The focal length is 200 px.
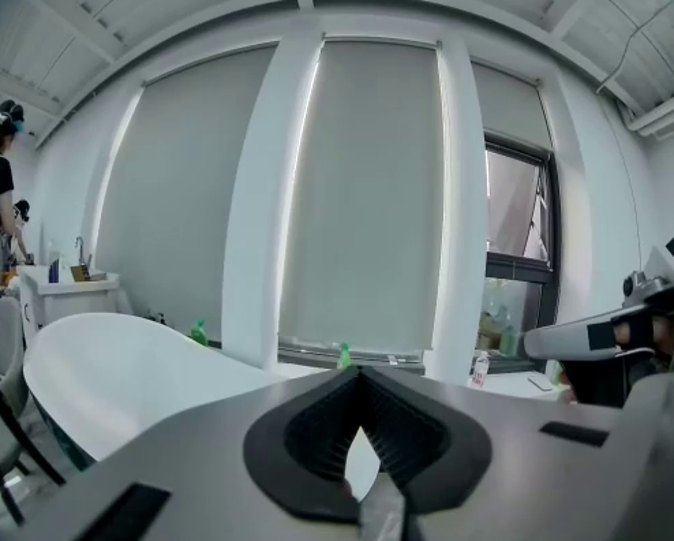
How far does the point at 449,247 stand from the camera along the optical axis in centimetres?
84.0

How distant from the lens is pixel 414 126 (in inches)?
35.04

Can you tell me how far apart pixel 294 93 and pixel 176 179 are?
835 mm

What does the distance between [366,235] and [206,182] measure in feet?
3.018

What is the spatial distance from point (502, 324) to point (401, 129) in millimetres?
1391

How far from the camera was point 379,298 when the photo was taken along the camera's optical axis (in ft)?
3.042

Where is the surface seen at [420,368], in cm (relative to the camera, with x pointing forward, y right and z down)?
(100.9, 45.1, 53.9)

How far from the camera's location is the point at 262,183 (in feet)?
2.679

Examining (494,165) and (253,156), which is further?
(494,165)

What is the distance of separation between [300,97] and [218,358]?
128.9 centimetres

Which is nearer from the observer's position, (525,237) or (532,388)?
(532,388)

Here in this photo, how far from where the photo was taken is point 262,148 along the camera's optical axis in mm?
818

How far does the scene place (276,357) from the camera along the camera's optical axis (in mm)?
990

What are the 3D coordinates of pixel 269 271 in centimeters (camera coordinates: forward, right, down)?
(85.1, -28.4, 0.3)

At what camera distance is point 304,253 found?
3.157ft

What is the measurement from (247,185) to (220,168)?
0.358 metres

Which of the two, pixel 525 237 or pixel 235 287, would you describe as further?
pixel 525 237

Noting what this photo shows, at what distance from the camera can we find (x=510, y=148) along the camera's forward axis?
929mm

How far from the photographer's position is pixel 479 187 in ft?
2.305

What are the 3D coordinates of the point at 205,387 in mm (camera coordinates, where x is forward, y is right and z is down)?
(762, -583, 507)

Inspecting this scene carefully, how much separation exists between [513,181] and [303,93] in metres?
1.444
